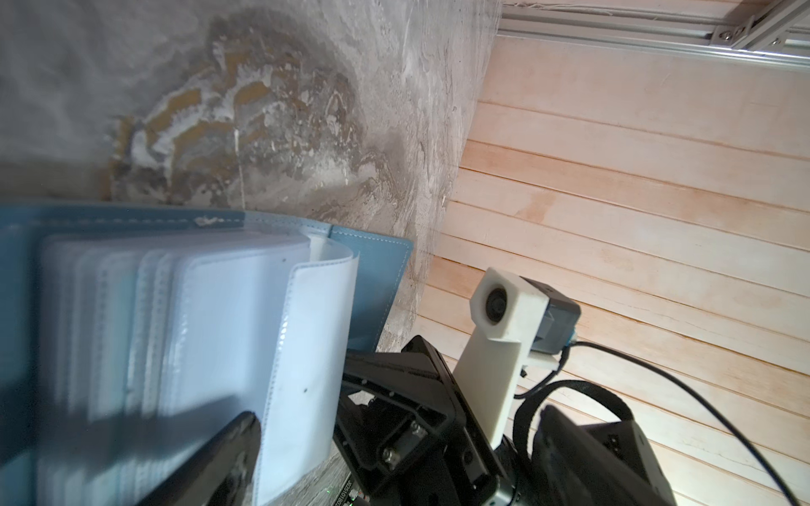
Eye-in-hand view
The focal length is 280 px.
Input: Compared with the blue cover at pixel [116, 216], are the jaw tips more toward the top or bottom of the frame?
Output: Bottom.
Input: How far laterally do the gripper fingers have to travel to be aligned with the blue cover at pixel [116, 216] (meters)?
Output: 0.063 meters left.
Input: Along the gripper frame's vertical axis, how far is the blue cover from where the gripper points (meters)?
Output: 0.067 meters up.
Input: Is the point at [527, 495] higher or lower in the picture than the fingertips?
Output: Lower.
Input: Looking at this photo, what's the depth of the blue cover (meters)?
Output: 0.065 meters.
